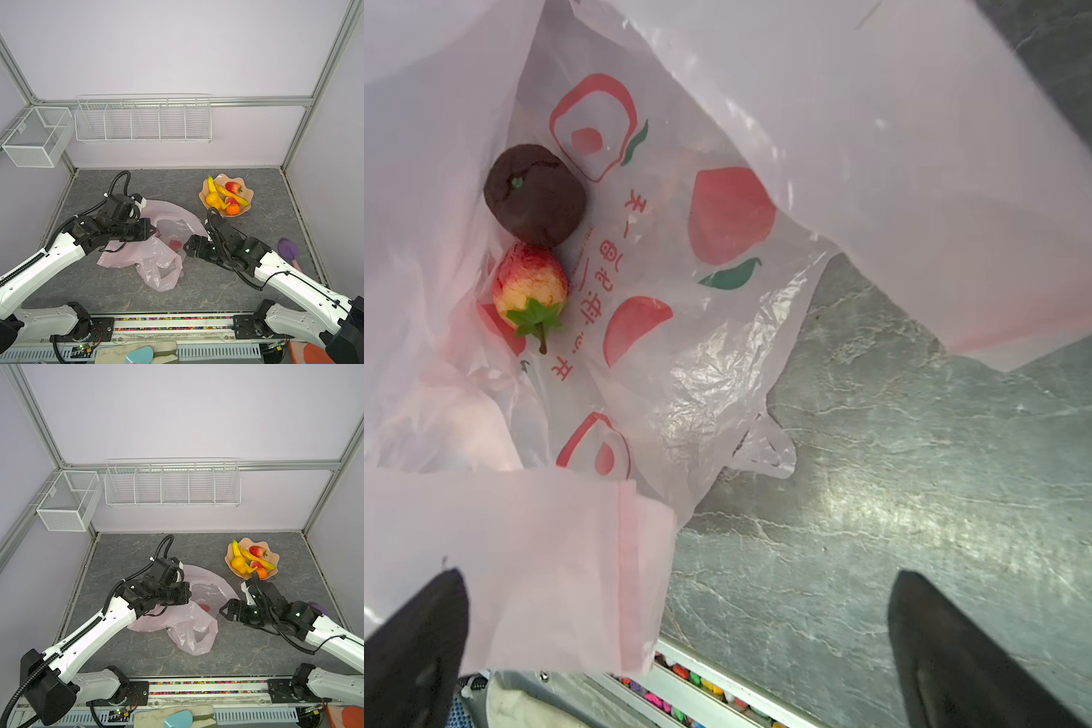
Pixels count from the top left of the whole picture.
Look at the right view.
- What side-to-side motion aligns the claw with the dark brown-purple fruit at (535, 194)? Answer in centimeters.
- Left 8.7 centimeters
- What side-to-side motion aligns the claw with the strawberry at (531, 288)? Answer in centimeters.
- Left 9.4 centimeters
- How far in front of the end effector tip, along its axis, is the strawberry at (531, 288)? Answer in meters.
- 0.225 meters
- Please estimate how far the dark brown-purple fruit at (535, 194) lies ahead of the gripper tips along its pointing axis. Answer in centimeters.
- 23.5 centimeters
